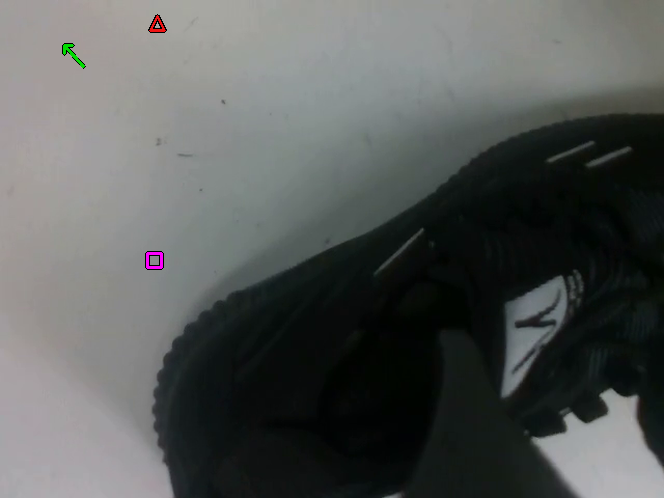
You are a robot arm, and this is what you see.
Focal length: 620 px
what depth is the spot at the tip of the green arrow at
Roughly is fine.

Approximately 252 millimetres.

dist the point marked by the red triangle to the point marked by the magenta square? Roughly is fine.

Approximately 96 millimetres.

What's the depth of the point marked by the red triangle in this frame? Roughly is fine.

Approximately 255 millimetres.

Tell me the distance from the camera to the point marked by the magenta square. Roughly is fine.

Approximately 248 millimetres.

